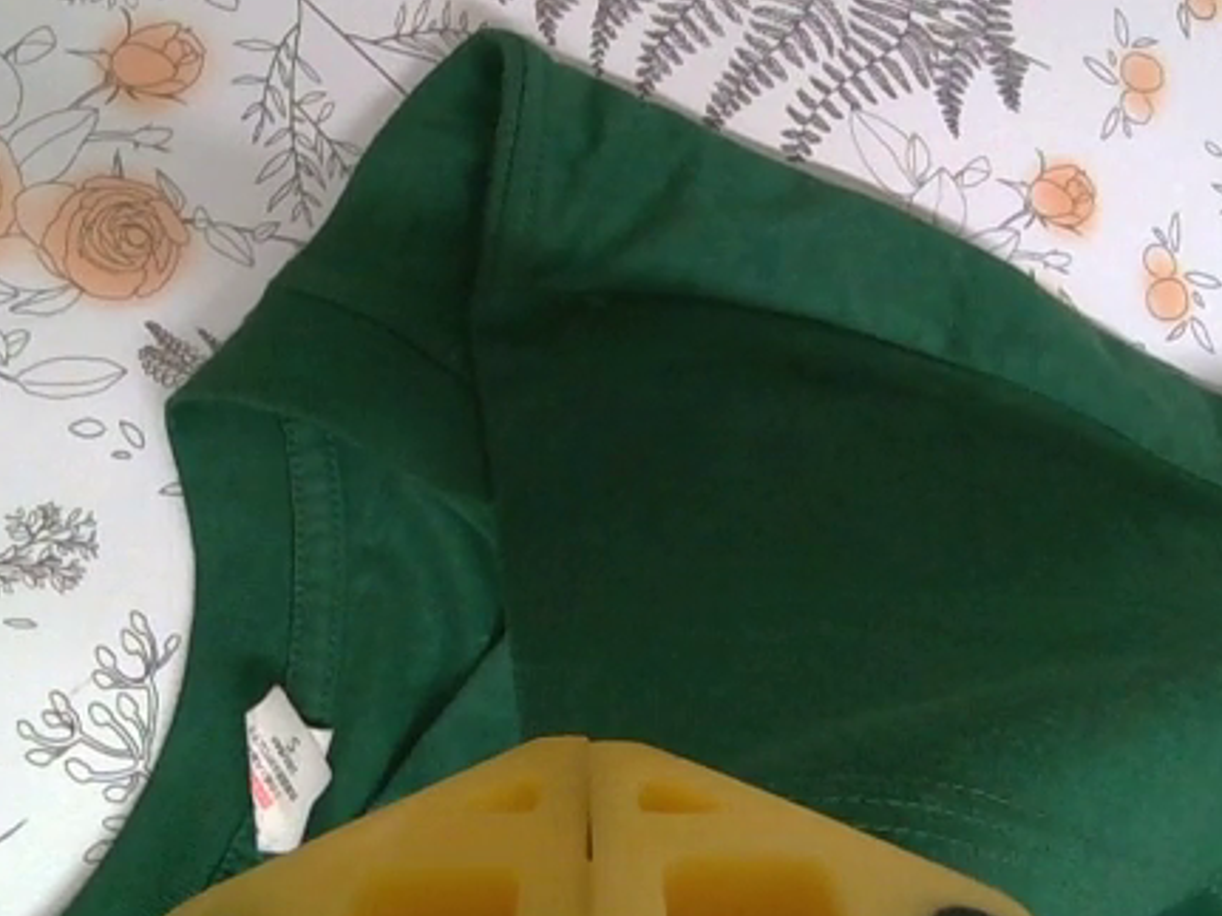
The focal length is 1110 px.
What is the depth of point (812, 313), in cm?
24.8
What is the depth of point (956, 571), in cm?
21.7
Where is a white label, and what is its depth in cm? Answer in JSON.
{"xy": [282, 767], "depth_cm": 22.1}
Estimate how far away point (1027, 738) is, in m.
0.184
